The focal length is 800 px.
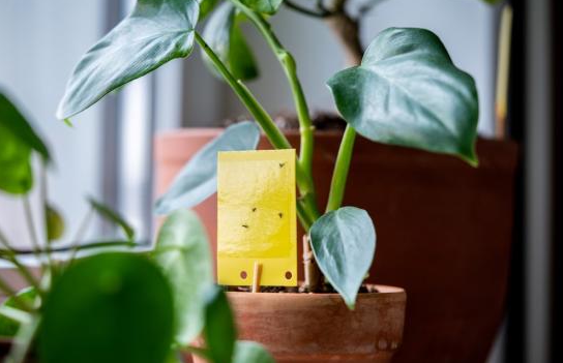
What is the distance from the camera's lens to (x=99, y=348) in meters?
0.39

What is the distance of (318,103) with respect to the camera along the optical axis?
1.64 metres

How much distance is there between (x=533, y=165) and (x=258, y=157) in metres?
0.83

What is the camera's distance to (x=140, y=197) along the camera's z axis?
1564 mm

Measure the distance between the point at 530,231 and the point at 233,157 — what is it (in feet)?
2.75

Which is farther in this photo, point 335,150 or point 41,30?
point 41,30

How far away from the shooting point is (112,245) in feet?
2.07

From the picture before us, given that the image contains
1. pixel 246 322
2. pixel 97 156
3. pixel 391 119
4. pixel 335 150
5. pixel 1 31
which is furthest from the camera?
pixel 97 156

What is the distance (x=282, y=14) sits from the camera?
1.69m

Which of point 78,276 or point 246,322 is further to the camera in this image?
point 246,322

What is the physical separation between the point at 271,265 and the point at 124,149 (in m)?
0.89

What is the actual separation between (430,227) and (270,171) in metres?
0.35

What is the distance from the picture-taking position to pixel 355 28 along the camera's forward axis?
1118 millimetres

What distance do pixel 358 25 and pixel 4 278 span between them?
1.96 feet

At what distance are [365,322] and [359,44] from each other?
1.79 feet

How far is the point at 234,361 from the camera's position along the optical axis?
532mm

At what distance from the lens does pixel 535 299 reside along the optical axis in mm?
1407

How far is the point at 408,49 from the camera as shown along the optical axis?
25.1 inches

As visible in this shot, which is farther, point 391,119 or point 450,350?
point 450,350

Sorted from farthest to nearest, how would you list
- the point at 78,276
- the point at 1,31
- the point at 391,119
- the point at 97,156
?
the point at 97,156
the point at 1,31
the point at 391,119
the point at 78,276

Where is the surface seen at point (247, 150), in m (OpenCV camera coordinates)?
(-0.03, -0.03, 0.77)

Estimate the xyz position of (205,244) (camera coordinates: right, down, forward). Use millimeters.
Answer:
(-49, 41, 511)

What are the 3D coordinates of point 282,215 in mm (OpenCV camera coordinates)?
(0, 31, 718)
